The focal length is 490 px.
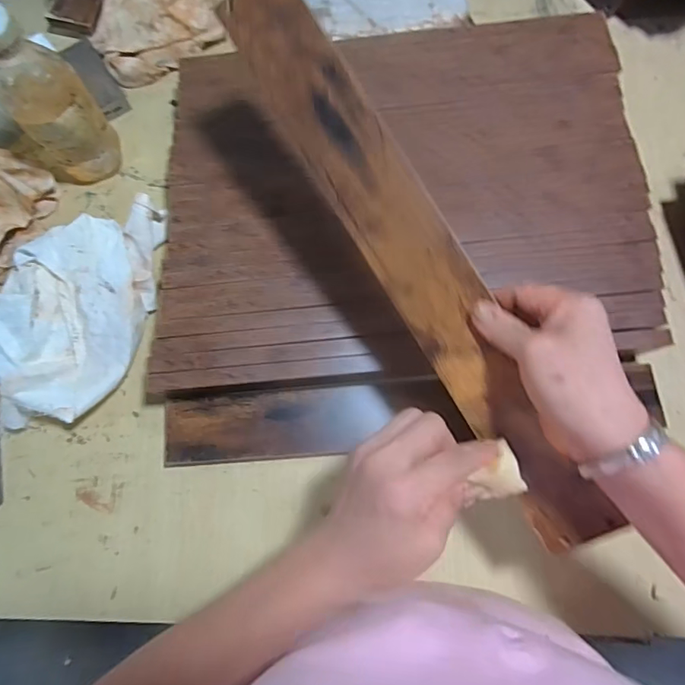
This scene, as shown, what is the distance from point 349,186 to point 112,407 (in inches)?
13.29

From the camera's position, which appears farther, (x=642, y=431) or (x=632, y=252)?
(x=632, y=252)

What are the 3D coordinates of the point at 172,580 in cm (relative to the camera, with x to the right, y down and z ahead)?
(-16.0, 21.9, 46.7)

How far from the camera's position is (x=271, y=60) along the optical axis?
13.38 inches

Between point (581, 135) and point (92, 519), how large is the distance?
2.016 feet

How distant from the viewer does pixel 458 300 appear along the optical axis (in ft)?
1.142

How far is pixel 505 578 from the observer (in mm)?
483

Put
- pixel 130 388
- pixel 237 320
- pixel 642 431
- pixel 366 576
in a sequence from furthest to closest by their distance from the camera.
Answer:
pixel 130 388 > pixel 237 320 > pixel 366 576 > pixel 642 431

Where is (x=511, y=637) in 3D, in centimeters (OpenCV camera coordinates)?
(9.1, 16.0, 29.3)

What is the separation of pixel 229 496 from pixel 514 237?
36.8 cm

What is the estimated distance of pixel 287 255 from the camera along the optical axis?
467 millimetres

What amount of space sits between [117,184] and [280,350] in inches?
11.78

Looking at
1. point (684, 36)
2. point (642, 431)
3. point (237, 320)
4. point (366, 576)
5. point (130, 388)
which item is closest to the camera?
point (642, 431)

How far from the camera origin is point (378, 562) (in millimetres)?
310

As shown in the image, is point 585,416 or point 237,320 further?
point 237,320

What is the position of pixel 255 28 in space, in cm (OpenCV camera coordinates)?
(-6.4, -22.9, 33.7)

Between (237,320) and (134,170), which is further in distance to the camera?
(134,170)

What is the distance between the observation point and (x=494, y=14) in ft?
2.001

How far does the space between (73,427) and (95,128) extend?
31.0cm

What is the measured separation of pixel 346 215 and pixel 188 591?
0.370 m

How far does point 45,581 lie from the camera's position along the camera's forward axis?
0.465 meters

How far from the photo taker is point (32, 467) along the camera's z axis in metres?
0.489

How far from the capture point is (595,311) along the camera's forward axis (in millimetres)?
310
